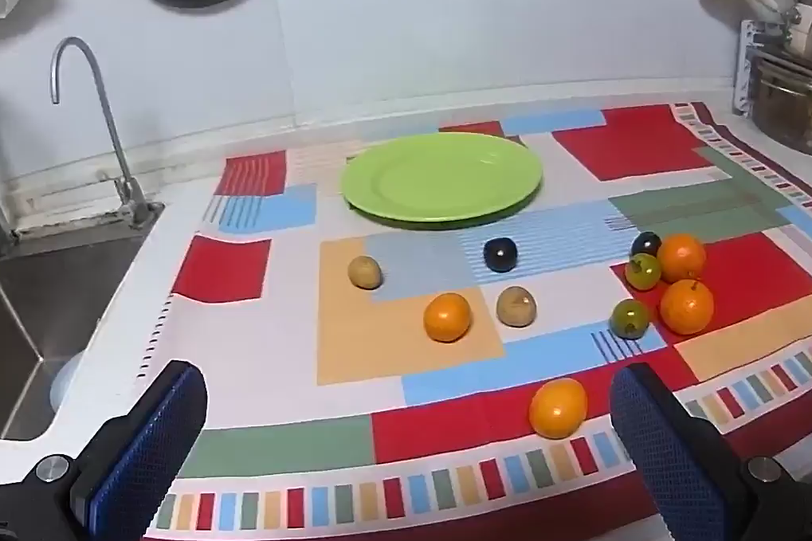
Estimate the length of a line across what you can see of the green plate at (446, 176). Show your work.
True size ≈ 21.5 cm
Edges: (342, 177), (541, 177)
Size in pixels = 541 − 342 = 199 px
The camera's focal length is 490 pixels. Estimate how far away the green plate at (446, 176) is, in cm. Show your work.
Depth = focal length × true size / size in pixels = 490 × 21.5 / 199 = 52.9 cm
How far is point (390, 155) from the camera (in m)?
0.58
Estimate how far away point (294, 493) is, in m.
0.23
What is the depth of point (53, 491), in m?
0.06
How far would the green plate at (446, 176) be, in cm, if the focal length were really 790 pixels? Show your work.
Depth = focal length × true size / size in pixels = 790 × 21.5 / 199 = 85.4 cm
